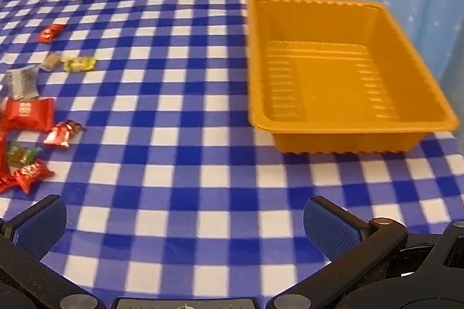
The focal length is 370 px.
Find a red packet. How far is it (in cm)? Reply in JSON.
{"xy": [19, 114], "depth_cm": 40.4}
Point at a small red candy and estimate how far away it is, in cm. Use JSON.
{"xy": [33, 173], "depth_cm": 34.8}
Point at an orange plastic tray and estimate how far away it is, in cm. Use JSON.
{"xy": [338, 79], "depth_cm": 44.8}
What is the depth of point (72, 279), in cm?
27.7
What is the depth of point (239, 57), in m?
0.50
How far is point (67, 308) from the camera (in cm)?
5.5
